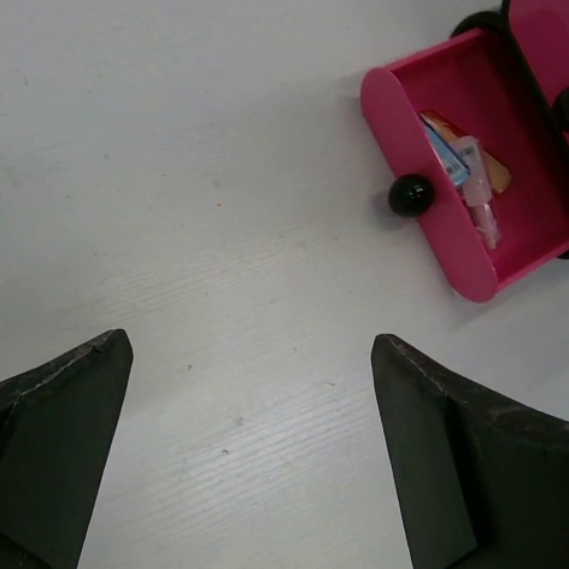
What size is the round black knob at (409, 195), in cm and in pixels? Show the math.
Real size ~ 3.1 cm
Edge pixels: (388, 195), (434, 195)
Size in pixels = 434 - 388 = 46 px
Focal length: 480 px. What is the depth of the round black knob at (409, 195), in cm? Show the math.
Distance from the camera = focal length * real size / size in pixels = 480 * 3.1 / 46 = 32.3 cm
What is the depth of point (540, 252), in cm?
34.4
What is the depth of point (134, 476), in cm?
26.8
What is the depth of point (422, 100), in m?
0.36
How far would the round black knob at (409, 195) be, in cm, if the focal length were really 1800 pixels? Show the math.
Distance from the camera = focal length * real size / size in pixels = 1800 * 3.1 / 46 = 121.3 cm
